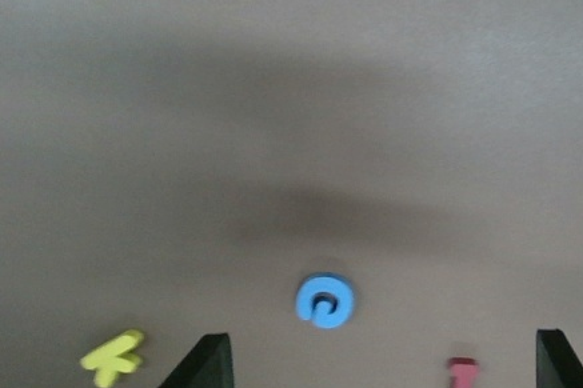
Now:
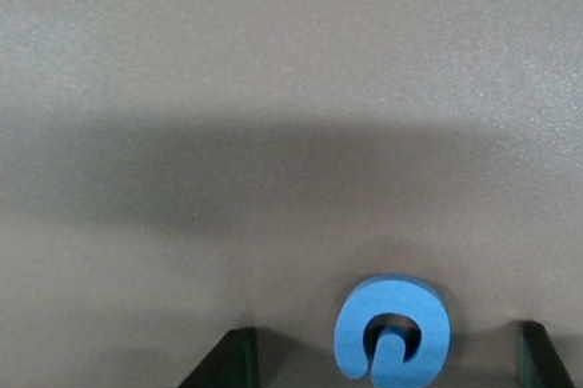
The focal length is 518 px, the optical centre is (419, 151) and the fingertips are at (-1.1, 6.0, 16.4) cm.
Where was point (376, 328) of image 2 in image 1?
[318, 297]
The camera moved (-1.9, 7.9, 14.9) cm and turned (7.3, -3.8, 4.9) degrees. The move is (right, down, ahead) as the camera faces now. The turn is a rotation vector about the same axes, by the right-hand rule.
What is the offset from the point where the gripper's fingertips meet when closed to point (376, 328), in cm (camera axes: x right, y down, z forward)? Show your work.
Same point in image 1: (318, 297)
Lens distortion: small
With the camera's turn undone = (318, 297) rotated by (-7.3, 3.8, -4.9) degrees = (366, 376)
Parallax in y = 376 - 328 = 48 px
Pixels from centre = 376 - 151 = 225 px
Depth = (focal length × move down - pixels from centre × move ahead) / parallax = (518 × 7.9 - 225 × 14.9) / 48 = (4092.2 - 3352.5) / 48 = 739.7 / 48 = 15.4 cm
Right of the camera = (x - centre x) × depth / focal length = (376 - 419) × 15.4 / 518 = -1.3 cm
Down from the camera = (y - centre y) × depth / focal length = (328 - 151) × 15.4 / 518 = 5.3 cm
From the fingertips = (right, down, depth) - fingertips = (-1.3, 5.3, 15.4) - (-1.1, 6.0, 16.4) = (-0.2, -0.7, -1.0) cm
If I closed now, would that point be between the fingertips? yes
